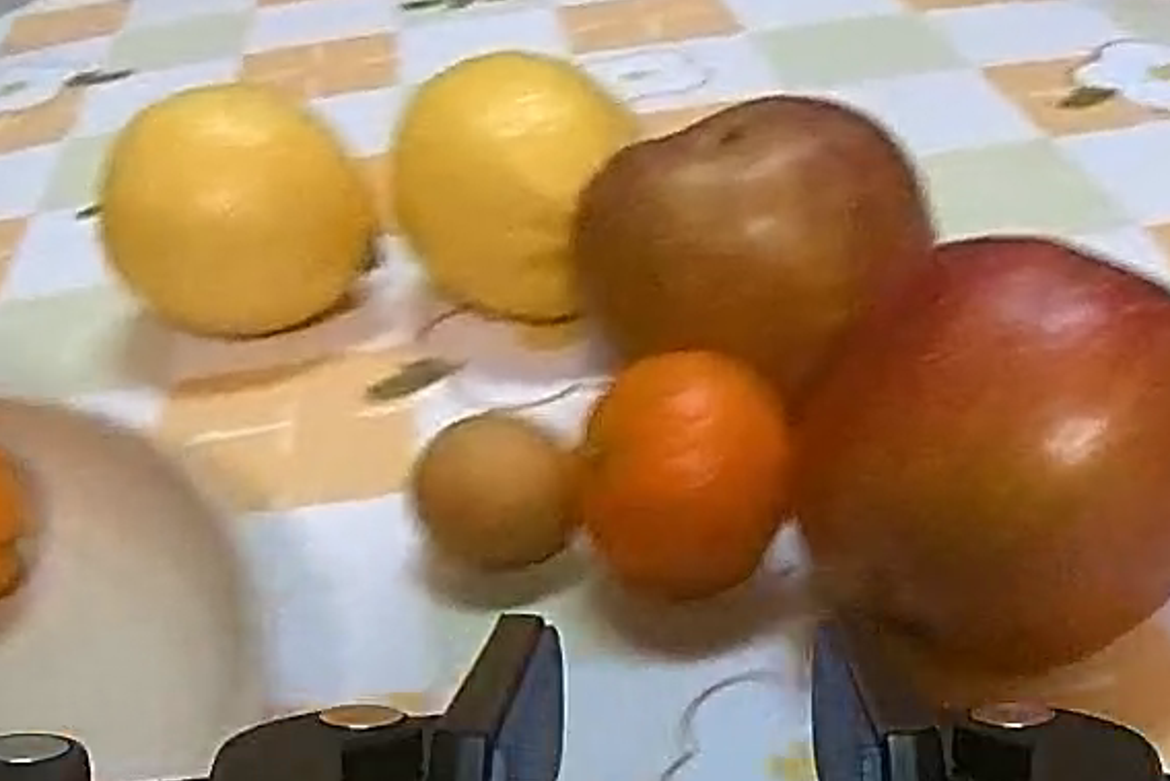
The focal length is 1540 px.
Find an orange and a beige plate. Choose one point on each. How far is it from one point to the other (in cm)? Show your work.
Orange: at (689, 431), depth ≈ 23.1 cm
Beige plate: at (128, 646), depth ≈ 23.5 cm
Offset across the image ≈ 9.8 cm
Depth offset = 23.5 - 23.1 = 0.4 cm
Straight-line distance = √(offset across the image² + depth offset²) = √(9.8² + 0.4²) = 9.8 cm
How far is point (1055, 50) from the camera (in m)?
0.446
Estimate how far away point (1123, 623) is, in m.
0.203
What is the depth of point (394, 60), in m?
0.494
